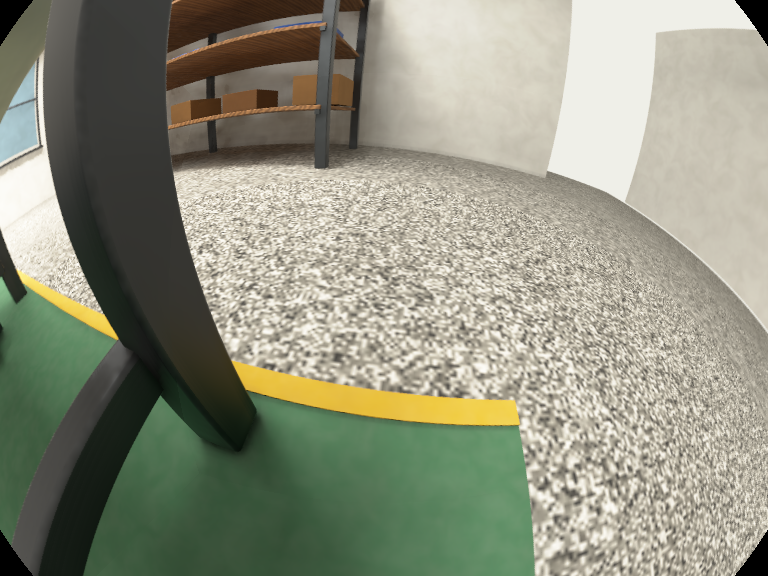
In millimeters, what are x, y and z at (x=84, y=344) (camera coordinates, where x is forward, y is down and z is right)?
(440, 166, -880)

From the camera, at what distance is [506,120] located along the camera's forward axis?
3.03m

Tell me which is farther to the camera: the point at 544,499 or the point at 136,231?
the point at 544,499

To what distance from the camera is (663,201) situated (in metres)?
2.94

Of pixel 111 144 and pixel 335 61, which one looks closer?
pixel 111 144

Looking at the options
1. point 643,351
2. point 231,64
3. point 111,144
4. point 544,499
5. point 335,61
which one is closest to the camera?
point 111,144

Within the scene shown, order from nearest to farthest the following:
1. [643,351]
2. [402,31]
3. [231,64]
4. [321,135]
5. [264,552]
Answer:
[264,552]
[643,351]
[321,135]
[231,64]
[402,31]

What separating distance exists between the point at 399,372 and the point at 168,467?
20.12 inches

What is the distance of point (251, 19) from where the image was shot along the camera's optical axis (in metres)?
1.95

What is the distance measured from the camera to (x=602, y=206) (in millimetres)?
2672

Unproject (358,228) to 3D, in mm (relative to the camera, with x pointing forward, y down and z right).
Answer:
(1128, -250, -107)

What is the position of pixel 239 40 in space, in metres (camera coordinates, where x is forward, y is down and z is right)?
(1.352, -2.025, -1.182)

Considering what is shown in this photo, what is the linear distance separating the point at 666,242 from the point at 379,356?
157.57 inches

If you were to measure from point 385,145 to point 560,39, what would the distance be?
317.6 centimetres

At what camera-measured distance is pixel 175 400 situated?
0.28 meters

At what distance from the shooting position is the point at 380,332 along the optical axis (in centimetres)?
65.6

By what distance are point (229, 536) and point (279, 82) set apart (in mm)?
4494

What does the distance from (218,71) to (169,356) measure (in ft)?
13.36

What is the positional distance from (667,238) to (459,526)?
15.081 feet

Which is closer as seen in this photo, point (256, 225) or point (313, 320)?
point (313, 320)

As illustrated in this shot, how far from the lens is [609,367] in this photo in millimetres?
584

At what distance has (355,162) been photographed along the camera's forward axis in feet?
7.71

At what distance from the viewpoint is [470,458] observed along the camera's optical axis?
0.40 metres
